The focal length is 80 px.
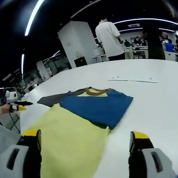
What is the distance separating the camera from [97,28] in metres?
1.135

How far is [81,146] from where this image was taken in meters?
0.155

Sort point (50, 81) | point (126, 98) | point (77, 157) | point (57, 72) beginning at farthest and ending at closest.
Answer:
1. point (57, 72)
2. point (50, 81)
3. point (126, 98)
4. point (77, 157)

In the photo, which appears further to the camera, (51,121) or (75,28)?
(75,28)

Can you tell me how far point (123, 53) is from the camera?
1280 millimetres

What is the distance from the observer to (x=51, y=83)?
1.039m

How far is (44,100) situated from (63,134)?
415 millimetres

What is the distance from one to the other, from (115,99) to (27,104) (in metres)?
0.512

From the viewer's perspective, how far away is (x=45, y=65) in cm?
492.0

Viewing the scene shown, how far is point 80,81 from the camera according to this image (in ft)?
2.049

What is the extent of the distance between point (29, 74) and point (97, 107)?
19.509ft

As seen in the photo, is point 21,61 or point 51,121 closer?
point 51,121

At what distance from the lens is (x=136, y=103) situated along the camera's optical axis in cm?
22.7

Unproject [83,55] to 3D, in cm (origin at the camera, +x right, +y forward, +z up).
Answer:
(-16.5, 262.4, 121.0)

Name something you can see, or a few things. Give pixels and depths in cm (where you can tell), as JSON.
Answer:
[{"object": "garment", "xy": [72, 137], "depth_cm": 18.6}, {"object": "thin strip", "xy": [133, 79], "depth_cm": 36.9}, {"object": "bench", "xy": [161, 96]}, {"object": "blue panel", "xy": [100, 107], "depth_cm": 26.2}, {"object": "grey cloth", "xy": [52, 99], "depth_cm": 47.5}]

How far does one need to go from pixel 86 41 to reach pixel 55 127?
10.209ft

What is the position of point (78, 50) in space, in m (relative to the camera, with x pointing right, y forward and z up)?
(-0.356, 2.625, 1.442)

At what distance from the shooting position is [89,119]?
8.92 inches
